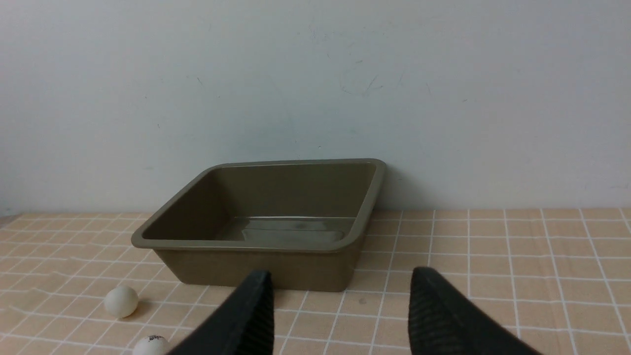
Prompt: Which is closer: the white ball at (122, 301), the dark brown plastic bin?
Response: the white ball

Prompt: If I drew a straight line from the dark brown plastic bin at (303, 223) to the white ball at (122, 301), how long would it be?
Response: 10.9 inches

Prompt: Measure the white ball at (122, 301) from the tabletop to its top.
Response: 1.6 inches

